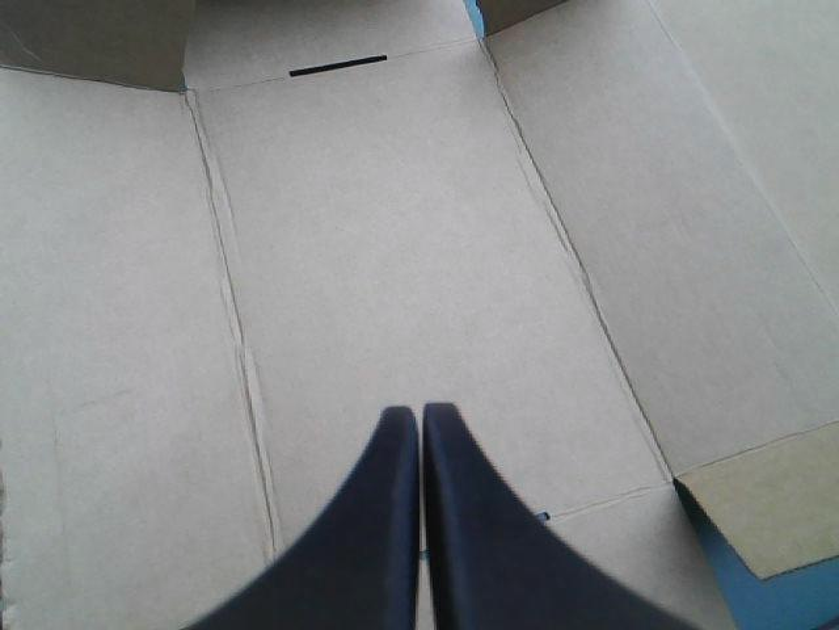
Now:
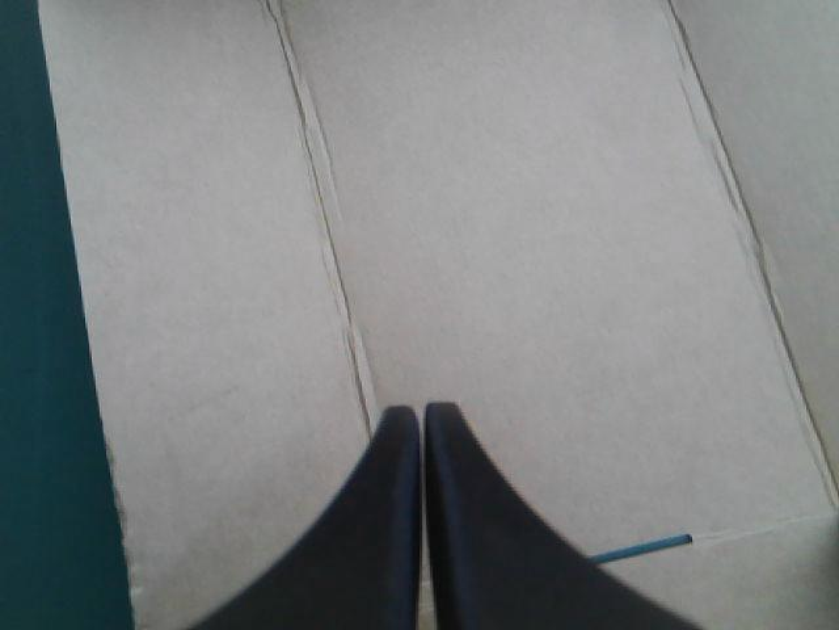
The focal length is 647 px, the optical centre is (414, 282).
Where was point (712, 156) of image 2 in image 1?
[543, 211]
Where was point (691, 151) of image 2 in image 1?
[527, 207]
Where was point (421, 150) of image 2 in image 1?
[312, 203]
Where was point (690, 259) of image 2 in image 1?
[532, 285]
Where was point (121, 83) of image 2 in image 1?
[50, 148]
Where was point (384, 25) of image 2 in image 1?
[285, 114]
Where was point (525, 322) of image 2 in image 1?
[400, 337]
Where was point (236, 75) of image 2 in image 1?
[155, 145]
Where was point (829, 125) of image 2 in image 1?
[626, 190]
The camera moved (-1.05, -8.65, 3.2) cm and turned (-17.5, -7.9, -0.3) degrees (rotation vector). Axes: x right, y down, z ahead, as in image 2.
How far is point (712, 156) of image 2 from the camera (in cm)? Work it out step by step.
Same point in image 1: (543, 211)
Lens distortion: small
With the camera's turn undone = (543, 211) rotated by (17.5, 7.9, 0.3) degrees = (657, -10)
Shift in y = -10 - 156 = -166 px
Pixels from centre = -10 - 282 = -292 px
Depth = (focal length × move down - pixels from centre × move ahead) / shift = (647 × (-8.65) - (-292) × 3.2) / (-166) = (-5596.55 - (-934.4)) / (-166) = -4662.15 / (-166) = 28.1 cm
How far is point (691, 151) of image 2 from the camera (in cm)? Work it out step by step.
Same point in image 1: (527, 207)
Lens distortion: small
With the camera's turn undone = (527, 207) rotated by (17.5, 7.9, 0.3) degrees = (638, -14)
Shift in y = -14 - 151 = -165 px
Pixels from centre = -14 - 282 = -296 px
Depth = (focal length × move down - pixels from centre × move ahead) / shift = (647 × (-8.65) - (-296) × 3.2) / (-165) = (-5596.55 - (-947.2)) / (-165) = -4649.35 / (-165) = 28.2 cm
